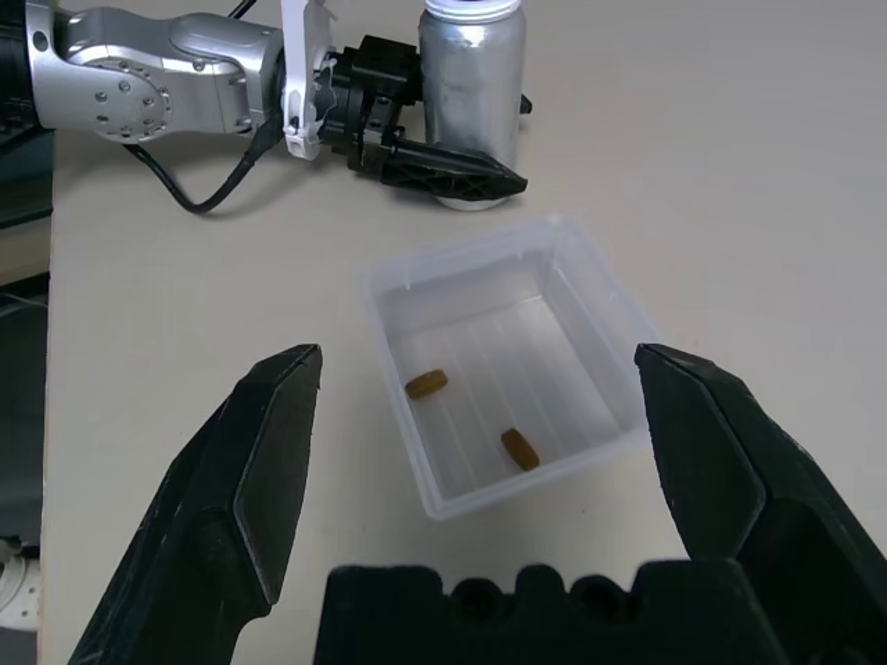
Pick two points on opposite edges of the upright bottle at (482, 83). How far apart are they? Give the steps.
Real span ≈ 4.9 cm
Edges: (424, 83), (521, 83)
Span in pixels = 521 - 424 = 97 px
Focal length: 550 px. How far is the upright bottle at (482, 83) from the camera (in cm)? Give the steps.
Depth = focal length × real span / span in pixels = 550 × 4.9 / 97 = 27.8 cm
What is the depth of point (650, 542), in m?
0.197
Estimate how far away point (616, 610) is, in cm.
5.9
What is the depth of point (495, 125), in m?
0.283
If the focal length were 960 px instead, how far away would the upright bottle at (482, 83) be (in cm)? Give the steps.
Depth = focal length × real span / span in pixels = 960 × 4.9 / 97 = 48.5 cm
